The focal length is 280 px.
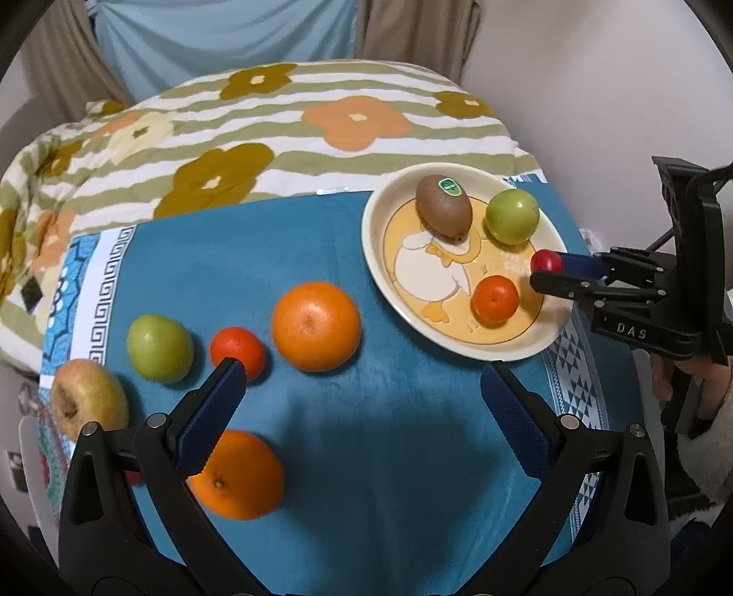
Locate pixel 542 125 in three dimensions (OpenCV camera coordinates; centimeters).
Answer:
(61.6, -53.7, 72.3)

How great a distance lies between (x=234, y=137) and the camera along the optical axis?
0.595 meters

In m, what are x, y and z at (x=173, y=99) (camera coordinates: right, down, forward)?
(-0.705, -0.668, 0.699)

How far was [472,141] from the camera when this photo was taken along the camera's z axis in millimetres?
648

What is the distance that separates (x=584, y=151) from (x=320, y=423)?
947 mm

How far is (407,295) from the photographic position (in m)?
0.218

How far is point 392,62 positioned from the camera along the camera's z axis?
928 millimetres

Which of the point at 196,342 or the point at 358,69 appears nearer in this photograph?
the point at 196,342

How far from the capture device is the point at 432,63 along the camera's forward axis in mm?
1076

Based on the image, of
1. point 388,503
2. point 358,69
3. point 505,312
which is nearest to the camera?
point 388,503

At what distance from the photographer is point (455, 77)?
106.0cm

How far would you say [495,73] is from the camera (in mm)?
840

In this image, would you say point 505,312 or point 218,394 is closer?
point 218,394

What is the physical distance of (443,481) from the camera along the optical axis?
15.6 cm

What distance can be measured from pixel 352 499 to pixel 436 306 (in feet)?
0.515

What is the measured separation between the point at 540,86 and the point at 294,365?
108.7cm

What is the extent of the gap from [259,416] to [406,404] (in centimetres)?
10.3
